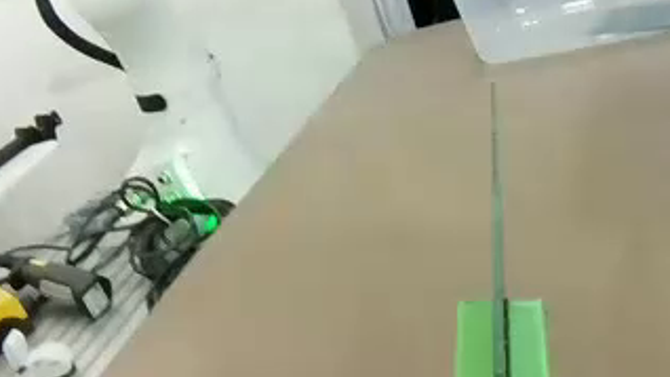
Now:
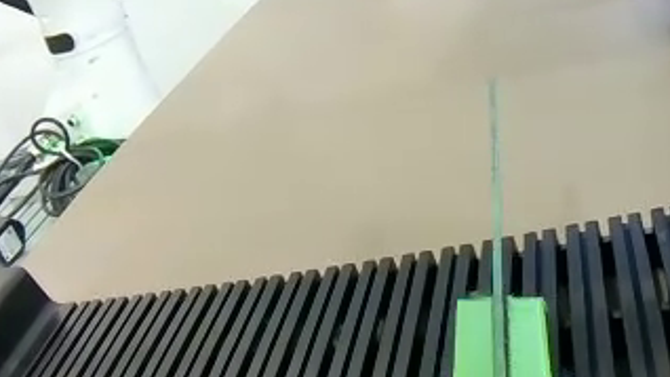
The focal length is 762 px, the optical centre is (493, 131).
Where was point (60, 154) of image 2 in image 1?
[149, 212]
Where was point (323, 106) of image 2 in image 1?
[414, 221]
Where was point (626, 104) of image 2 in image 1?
out of view
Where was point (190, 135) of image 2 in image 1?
[282, 237]
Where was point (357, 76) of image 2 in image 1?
[448, 187]
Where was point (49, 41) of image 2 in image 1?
[140, 100]
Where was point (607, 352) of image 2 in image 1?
out of view
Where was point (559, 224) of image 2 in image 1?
out of view
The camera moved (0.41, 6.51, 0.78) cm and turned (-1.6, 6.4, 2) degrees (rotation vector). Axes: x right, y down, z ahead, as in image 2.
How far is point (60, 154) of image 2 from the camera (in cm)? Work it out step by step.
Match in image 1: (149, 212)
Lens distortion: too large to triangulate
Estimated depth ≈ 83.4 cm
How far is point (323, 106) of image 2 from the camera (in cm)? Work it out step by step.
Match in image 1: (414, 221)
Lens distortion: small
Without the rotation = (414, 221) rotated by (1.6, -6.4, -2) degrees = (330, 205)
Parallax in y = 205 - 106 = 99 px
Pixels from centre = 205 - 131 = 74 px
Depth = (focal length · move down - pixels from centre · move ahead) / parallax = (762 · 6.51 - 74 · 0.78) / 99 = (4960.62 - 57.72) / 99 = 4902.9 / 99 = 49.5 cm
